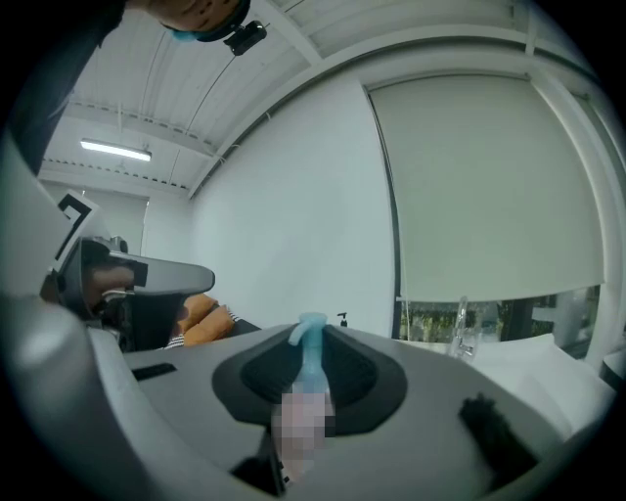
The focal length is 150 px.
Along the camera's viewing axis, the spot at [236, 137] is 1411 mm out.
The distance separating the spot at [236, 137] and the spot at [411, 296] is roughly 2309 mm.
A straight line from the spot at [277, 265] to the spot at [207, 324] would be 851 mm long.
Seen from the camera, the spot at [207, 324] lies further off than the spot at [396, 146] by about 286 mm.
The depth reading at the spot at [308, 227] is 806 mm.
